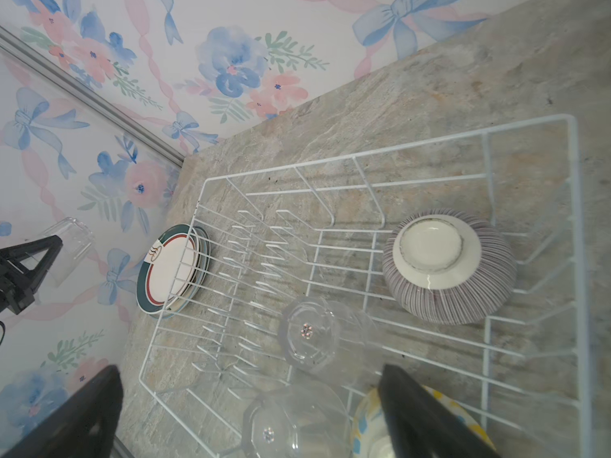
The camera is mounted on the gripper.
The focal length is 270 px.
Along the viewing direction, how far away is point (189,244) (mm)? Close to 580 mm.
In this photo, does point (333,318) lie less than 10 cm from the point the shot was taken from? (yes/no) no
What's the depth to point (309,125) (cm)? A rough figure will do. Looks like 56 cm.
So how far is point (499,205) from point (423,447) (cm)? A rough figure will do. Straight line: 32 cm.
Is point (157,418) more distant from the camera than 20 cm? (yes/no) yes
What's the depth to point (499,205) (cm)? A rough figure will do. Roughly 34 cm.
